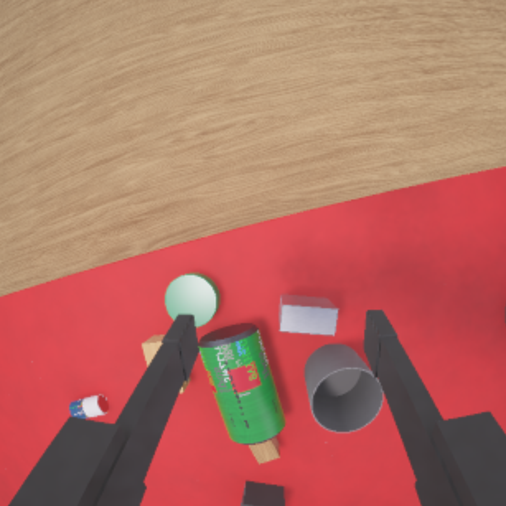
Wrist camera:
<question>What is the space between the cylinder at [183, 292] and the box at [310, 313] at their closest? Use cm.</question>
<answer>6.7</answer>
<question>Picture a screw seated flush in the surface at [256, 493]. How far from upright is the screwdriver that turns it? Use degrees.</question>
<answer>90</answer>
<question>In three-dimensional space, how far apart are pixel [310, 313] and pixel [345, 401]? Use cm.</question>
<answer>13.4</answer>
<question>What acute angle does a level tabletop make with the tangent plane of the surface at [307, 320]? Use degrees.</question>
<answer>0</answer>
